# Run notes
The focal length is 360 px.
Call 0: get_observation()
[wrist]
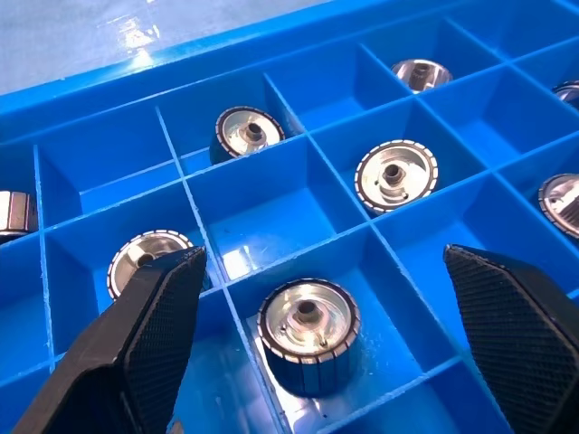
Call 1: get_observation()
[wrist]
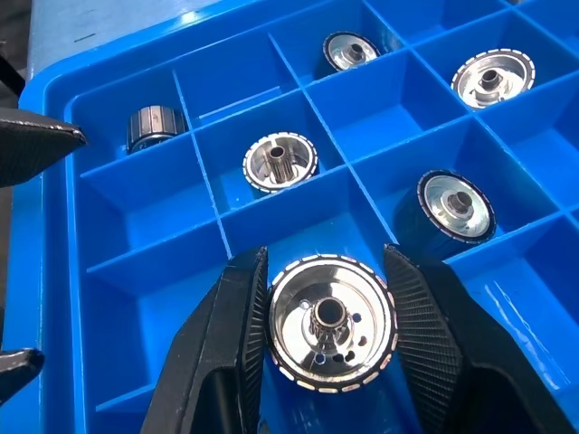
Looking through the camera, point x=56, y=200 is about 13.4 centimeters away.
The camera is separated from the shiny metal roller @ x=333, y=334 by 9.5 centimeters.
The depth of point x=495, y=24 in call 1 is 16.5 centimeters.
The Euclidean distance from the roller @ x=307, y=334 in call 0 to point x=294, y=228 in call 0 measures 6.5 centimeters.
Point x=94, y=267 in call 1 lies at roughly 12.7 centimeters from the camera.
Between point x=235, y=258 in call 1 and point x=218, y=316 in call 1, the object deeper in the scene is point x=235, y=258 in call 1.
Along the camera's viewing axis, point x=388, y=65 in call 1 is 16.6 centimeters out.
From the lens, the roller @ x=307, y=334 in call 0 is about 12.9 centimeters away.
